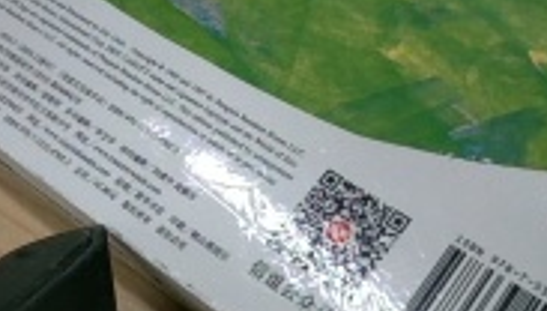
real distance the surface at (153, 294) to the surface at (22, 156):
2.9 centimeters
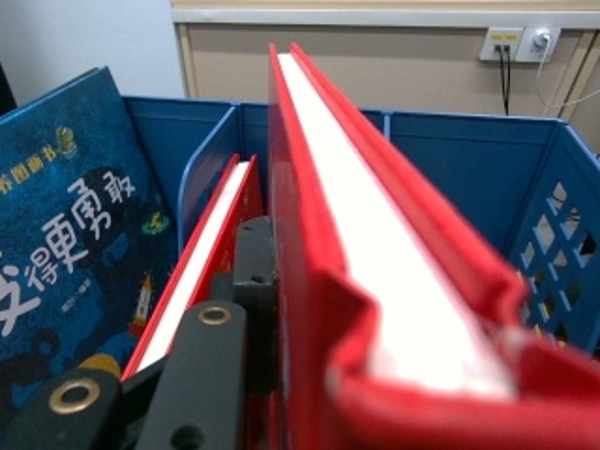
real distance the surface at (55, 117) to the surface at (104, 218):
5.9 centimeters
